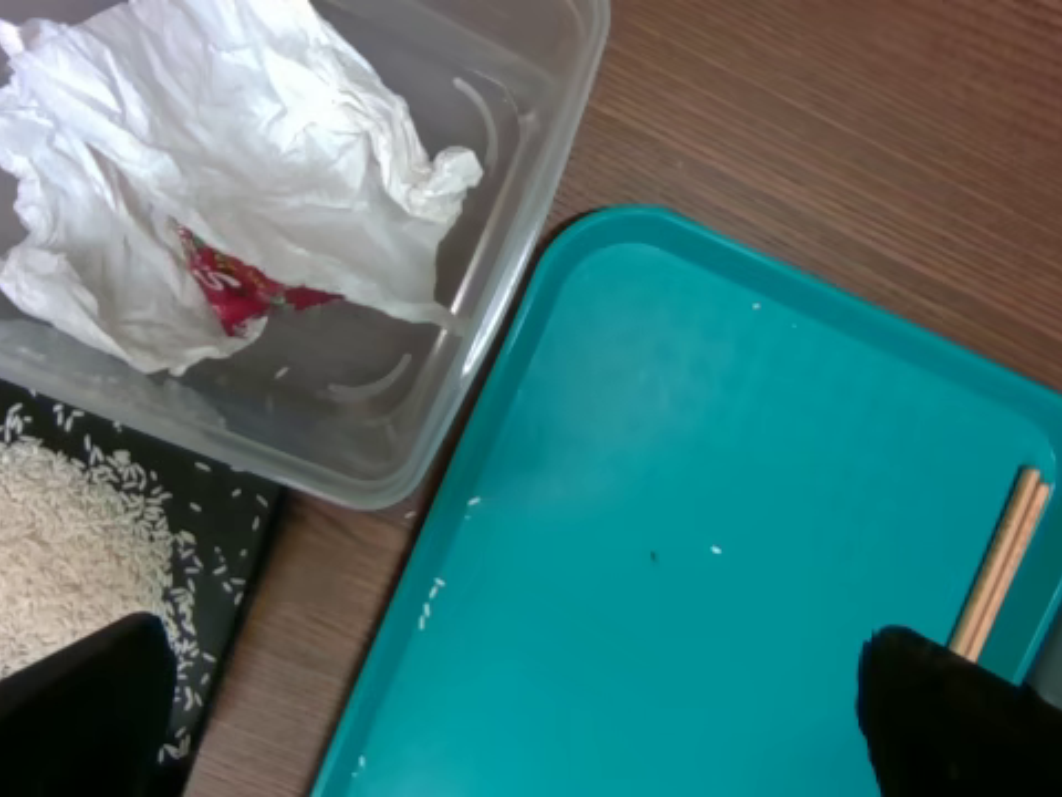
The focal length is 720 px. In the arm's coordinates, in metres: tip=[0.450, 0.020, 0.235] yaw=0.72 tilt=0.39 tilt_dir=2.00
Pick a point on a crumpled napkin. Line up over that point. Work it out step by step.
Crumpled napkin: pixel (231, 153)
Where the gripper would land: (460, 435)
Error right in the picture ≈ -0.090 m
Error up in the picture ≈ 0.113 m
Picture right, in the arm's axes = (cos(yaw), sin(yaw)) = (cos(0.72), sin(0.72)) = (0.752, 0.659)
Picture up, in the arm's axes = (-sin(yaw), cos(yaw)) = (-0.659, 0.752)
Move = error right × picture right + error up × picture up = -0.090 × (0.752, 0.659) + 0.113 × (-0.659, 0.752) = (-0.142, 0.026) m
New position = tip + move = (0.450, 0.020) + (-0.142, 0.026) = (0.308, 0.046) m
Distance to move = √((-0.142)² + 0.026²) = 0.144 m
Lined up to begin with (within 0.02 m)? 0.144 ≥ 0.02, so no
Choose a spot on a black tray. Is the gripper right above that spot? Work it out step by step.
Black tray: pixel (220, 578)
Where the gripper would land: (460, 435)
Error right in the picture ≈ -0.109 m
Error up in the picture ≈ -0.065 m
Picture right, in the arm's axes = (cos(yaw), sin(yaw)) = (cos(0.72), sin(0.72)) = (0.752, 0.659)
Picture up, in the arm's axes = (-sin(yaw), cos(yaw)) = (-0.659, 0.752)
Move = error right × picture right + error up × picture up = -0.109 × (0.752, 0.659) + (-0.065) × (-0.659, 0.752) = (-0.039, -0.121) m
New position = tip + move = (0.450, 0.020) + (-0.039, -0.121) = (0.411, -0.101) m
Distance to move = √((-0.039)² + (-0.121)²) = 0.127 m
Lined up (within 0.02 m)? 0.127 ≥ 0.02, so no
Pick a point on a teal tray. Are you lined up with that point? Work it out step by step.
Teal tray: pixel (740, 488)
Where the gripper would land: (460, 435)
Error right in the picture ≈ 0.133 m
Error up in the picture ≈ -0.027 m
Picture right, in the arm's axes = (cos(yaw), sin(yaw)) = (cos(0.72), sin(0.72)) = (0.752, 0.659)
Picture up, in the arm's axes = (-sin(yaw), cos(yaw)) = (-0.659, 0.752)
Move = error right × picture right + error up × picture up = 0.133 × (0.752, 0.659) + (-0.027) × (-0.659, 0.752) = (0.118, 0.067) m
New position = tip + move = (0.450, 0.020) + (0.118, 0.067) = (0.568, 0.087) m
Distance to move = √(0.118² + 0.067²) = 0.136 m
Lined up (within 0.02 m)? 0.136 ≥ 0.02, so no
